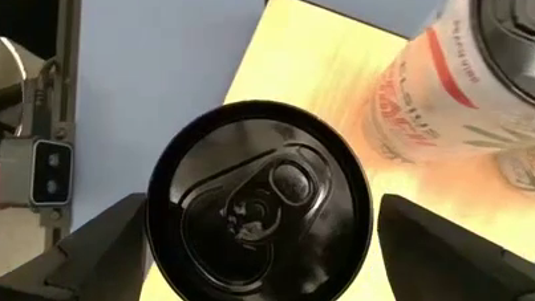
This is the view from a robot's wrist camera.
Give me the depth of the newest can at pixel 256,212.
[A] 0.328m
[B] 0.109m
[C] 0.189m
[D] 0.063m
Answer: B
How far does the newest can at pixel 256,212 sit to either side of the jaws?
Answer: 0.004m to the left
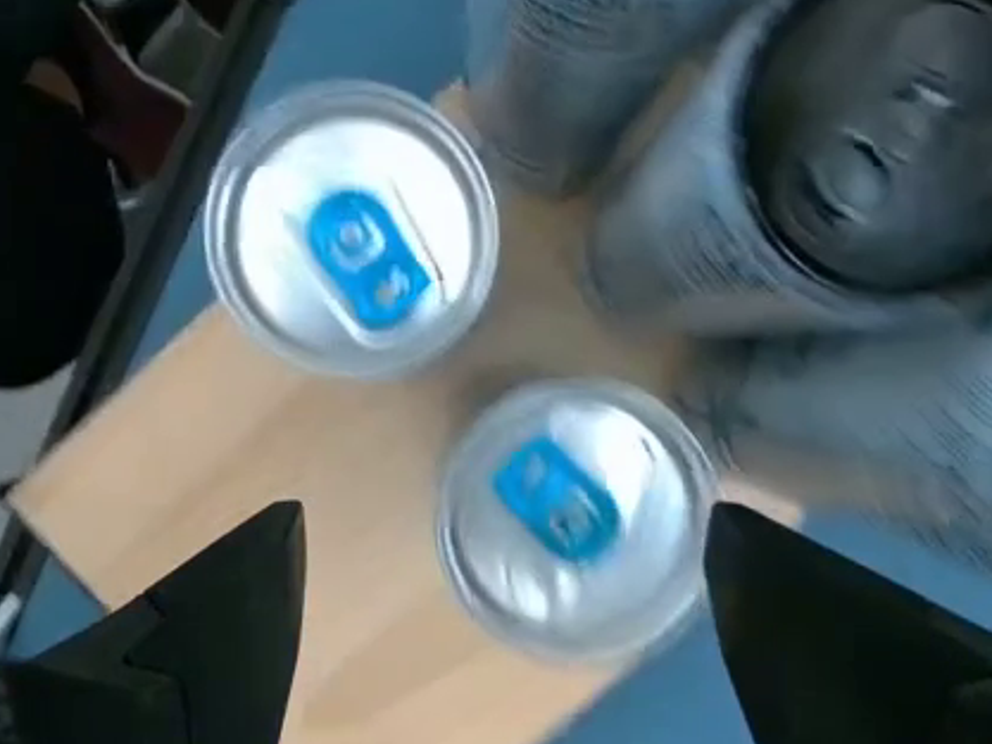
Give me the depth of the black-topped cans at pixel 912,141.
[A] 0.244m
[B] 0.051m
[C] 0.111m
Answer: C
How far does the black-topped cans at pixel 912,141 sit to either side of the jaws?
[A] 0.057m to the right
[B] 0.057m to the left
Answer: A
